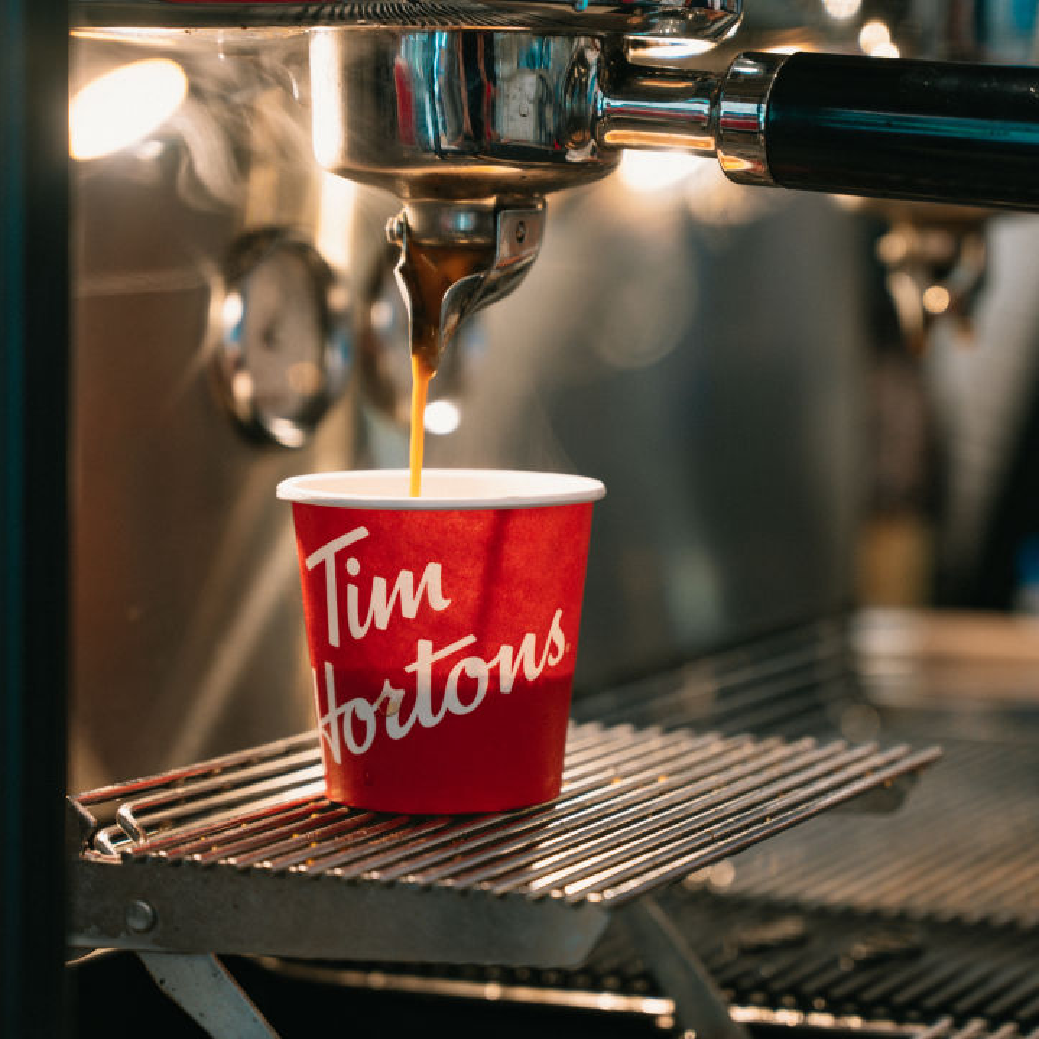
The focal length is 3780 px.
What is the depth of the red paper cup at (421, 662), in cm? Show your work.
Endpoints: (440, 469), (440, 814)
Actual size ≈ 6.5 cm
Apparent size = 814 − 469 = 345 px
Depth = focal length × actual size ÷ apparent size = 3780 × 6.5 ÷ 345 = 71.2 cm
